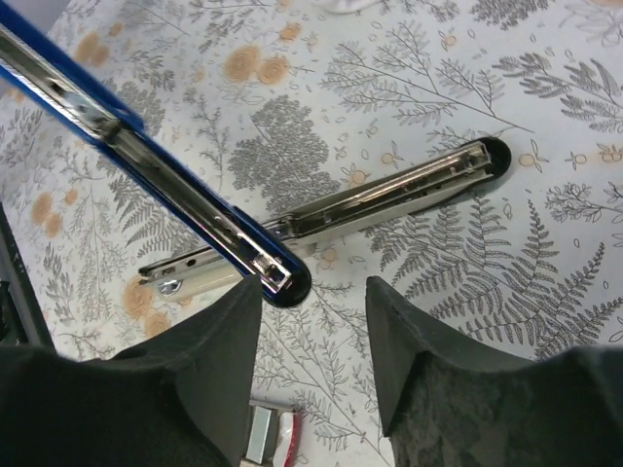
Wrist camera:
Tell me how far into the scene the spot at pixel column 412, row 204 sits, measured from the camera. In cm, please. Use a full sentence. In this image, the depth of the spot at pixel column 412, row 204 is roughly 23.6 centimeters.
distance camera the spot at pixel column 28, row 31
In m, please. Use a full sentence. From the lens, the spot at pixel column 28, row 31 is about 0.215 meters away.
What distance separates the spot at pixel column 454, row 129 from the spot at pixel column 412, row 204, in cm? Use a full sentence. As the crow flies, the spot at pixel column 454, row 129 to the spot at pixel column 412, row 204 is 6.5 centimeters.
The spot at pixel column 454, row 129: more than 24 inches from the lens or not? no
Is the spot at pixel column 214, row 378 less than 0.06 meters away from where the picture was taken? no
